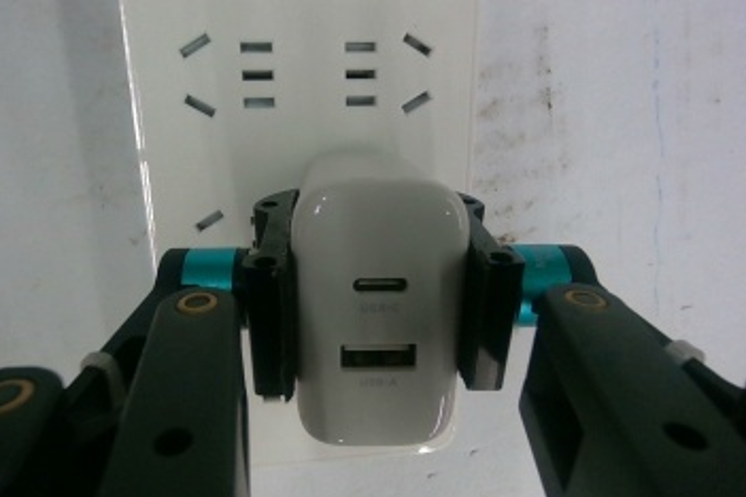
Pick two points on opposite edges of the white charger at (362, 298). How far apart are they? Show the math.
Actual size ≈ 3.1 cm
Endpoints: (298, 298), (460, 298)
Apparent size = 460 − 298 = 162 px
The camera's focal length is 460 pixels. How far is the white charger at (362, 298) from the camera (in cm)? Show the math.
Depth = focal length × actual size ÷ apparent size = 460 × 3.1 ÷ 162 = 8.8 cm
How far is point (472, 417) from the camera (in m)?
0.179
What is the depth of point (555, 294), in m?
0.074
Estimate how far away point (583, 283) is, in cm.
7.7
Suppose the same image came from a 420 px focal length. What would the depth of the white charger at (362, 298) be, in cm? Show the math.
Depth = focal length × actual size ÷ apparent size = 420 × 3.1 ÷ 162 = 8.0 cm
